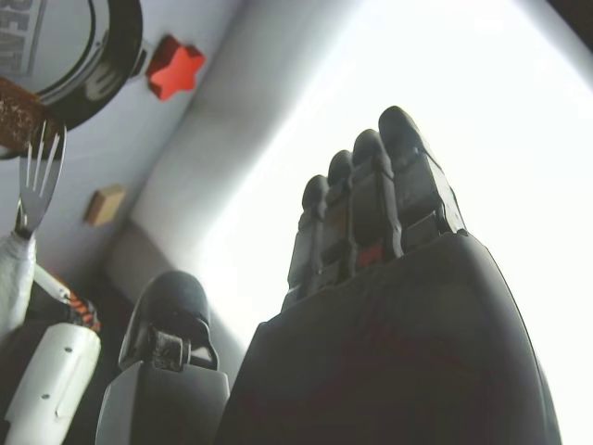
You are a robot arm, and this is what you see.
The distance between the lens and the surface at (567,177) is 0.325 m.
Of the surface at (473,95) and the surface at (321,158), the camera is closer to the surface at (473,95).
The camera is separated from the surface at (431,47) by 0.307 m.
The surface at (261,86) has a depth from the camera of 0.349 m.
